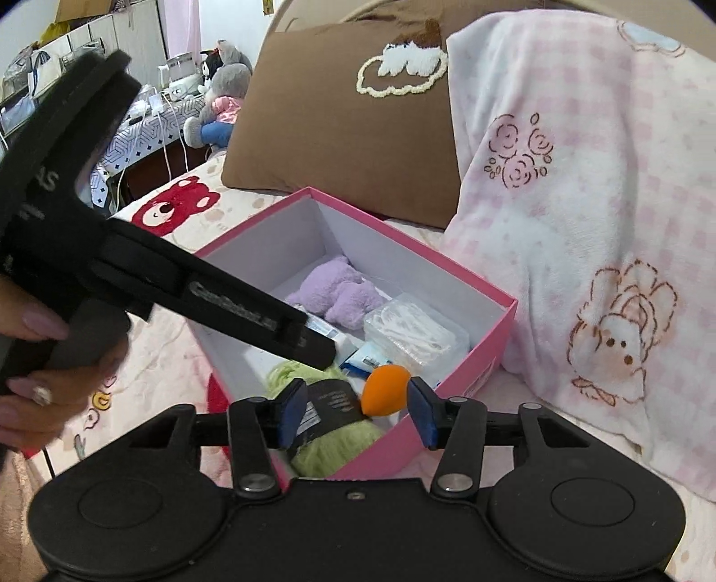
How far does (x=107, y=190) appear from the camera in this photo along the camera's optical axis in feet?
2.765

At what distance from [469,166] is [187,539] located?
31.9 cm

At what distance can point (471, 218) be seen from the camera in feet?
0.890

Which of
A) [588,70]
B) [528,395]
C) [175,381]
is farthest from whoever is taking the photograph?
[175,381]

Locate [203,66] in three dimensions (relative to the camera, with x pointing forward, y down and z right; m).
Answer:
(0.985, -0.875, -0.588)

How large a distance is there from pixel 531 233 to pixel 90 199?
134.0 centimetres

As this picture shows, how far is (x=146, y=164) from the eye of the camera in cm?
92.1

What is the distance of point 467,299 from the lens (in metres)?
0.242

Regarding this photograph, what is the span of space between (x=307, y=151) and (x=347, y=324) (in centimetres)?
27.6

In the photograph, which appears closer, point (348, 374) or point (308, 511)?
point (308, 511)

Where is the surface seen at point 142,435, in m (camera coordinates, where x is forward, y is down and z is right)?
(0.062, 0.033, -0.051)

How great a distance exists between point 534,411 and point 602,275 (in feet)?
0.544

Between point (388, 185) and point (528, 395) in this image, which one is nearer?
point (528, 395)

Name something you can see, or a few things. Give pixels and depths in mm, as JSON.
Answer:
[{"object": "sponge", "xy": [385, 390], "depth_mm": 217}]

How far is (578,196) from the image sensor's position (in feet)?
0.638

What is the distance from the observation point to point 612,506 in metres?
0.035

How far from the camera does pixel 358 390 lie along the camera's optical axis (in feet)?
0.877

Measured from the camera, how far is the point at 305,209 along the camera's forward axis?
0.349 meters
